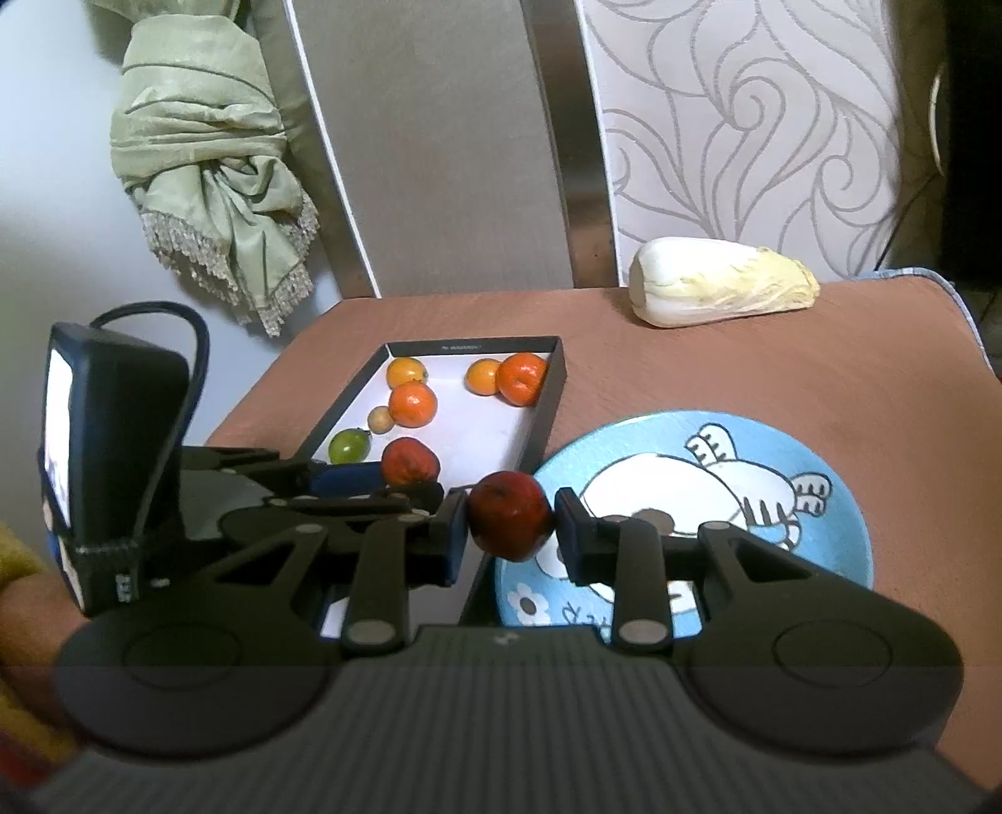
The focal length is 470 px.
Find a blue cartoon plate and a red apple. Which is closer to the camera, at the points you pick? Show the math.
Blue cartoon plate: pixel (680, 470), depth ≈ 28.2 cm
Red apple: pixel (509, 513), depth ≈ 12.7 cm
Depths: 12.7 < 28.2
Answer: red apple
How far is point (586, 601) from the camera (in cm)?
22.9
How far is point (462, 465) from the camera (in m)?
0.337
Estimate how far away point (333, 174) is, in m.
0.531
